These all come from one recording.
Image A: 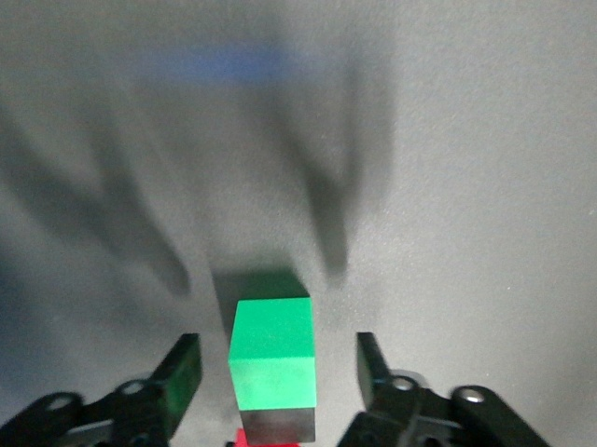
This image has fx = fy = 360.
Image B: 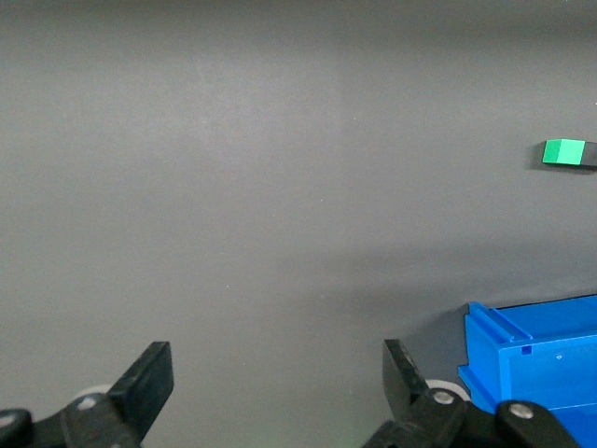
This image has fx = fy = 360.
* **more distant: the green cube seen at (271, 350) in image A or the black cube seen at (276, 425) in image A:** black cube
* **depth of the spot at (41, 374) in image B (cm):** 63.5
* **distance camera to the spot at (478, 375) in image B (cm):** 57.2
